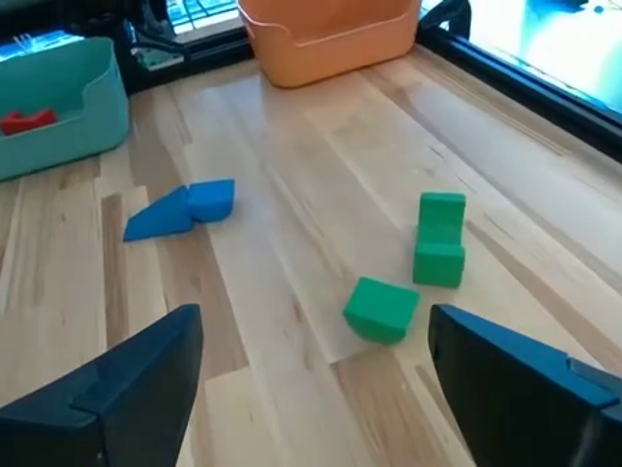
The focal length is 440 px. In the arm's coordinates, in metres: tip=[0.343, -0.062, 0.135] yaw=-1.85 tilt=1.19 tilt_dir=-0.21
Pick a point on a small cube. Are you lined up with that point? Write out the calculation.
Small cube: pixel (438, 260)
Where the gripper would land if lowered vertically: below the image
Error right in the image ~ 0.069 m
Error up in the image ~ 0.126 m
Image right, in the arm's axes = (cos(yaw), sin(yaw)) = (cos(-1.85), sin(-1.85)) = (-0.276, -0.961)
Image up, in the arm's axes = (-sin(yaw), cos(yaw)) = (0.961, -0.276)
Move = error right * image right + error up * image up = 0.069 * (-0.276, -0.961) + 0.126 * (0.961, -0.276) = (0.102, -0.101) m
Goal = tip + move = (0.343, -0.062) + (0.102, -0.101) = (0.445, -0.163) m
Distance to move = sqrt(0.102**2 + (-0.101)**2) = 0.144 m
Lined up (within 0.02 m)? 0.144 >= 0.02, so no
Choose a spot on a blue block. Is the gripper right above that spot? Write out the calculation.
Blue block: pixel (164, 218)
Where the gripper would land if lowered vertically: below the image
Error right in the image ~ -0.128 m
Error up in the image ~ 0.214 m
Image right, in the arm's axes = (cos(yaw), sin(yaw)) = (cos(-1.85), sin(-1.85)) = (-0.276, -0.961)
Image up, in the arm's axes = (-sin(yaw), cos(yaw)) = (0.961, -0.276)
Move = error right * image right + error up * image up = -0.128 * (-0.276, -0.961) + 0.214 * (0.961, -0.276) = (0.241, 0.064) m
Goal = tip + move = (0.343, -0.062) + (0.241, 0.064) = (0.584, 0.002) m
Distance to move = sqrt(0.241**2 + 0.064**2) = 0.249 m
Lined up (within 0.02 m)? 0.249 >= 0.02, so no
